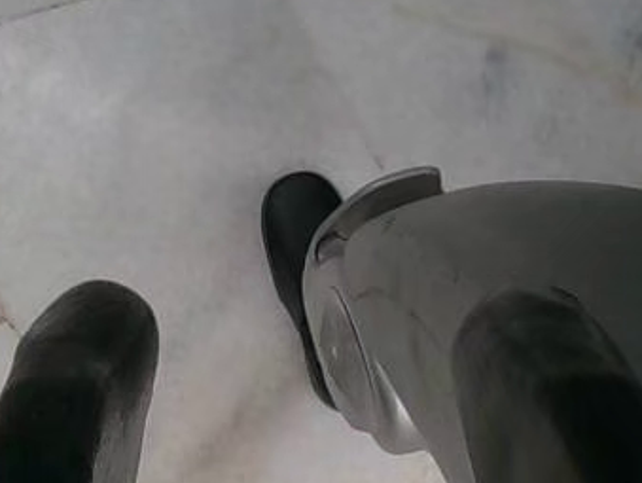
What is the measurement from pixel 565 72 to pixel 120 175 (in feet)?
1.13

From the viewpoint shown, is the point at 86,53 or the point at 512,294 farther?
the point at 86,53

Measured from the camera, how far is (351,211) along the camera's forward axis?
37.1 centimetres

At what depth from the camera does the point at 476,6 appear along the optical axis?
59.4 centimetres

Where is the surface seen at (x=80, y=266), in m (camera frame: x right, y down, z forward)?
(-0.185, 0.019, 0.573)

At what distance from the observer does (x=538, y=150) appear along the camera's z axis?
1.998 ft

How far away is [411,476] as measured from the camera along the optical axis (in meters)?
0.62

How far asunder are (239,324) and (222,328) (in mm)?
14

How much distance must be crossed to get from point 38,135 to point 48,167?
25 millimetres

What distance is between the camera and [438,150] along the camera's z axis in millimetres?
600

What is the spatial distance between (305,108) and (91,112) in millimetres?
160

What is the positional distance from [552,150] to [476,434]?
54.5 cm

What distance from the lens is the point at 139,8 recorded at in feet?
1.85

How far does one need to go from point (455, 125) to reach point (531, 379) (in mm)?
532

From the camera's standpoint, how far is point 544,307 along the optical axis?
0.10 m

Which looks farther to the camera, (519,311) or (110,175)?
(110,175)

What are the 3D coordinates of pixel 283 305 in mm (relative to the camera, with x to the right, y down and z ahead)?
(-30, 51, 597)

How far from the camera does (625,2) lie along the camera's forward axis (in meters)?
0.61

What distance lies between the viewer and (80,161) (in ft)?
1.86

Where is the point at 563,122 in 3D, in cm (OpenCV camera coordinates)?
(18.3, -8.9, 61.0)

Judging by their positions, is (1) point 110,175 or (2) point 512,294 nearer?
(2) point 512,294
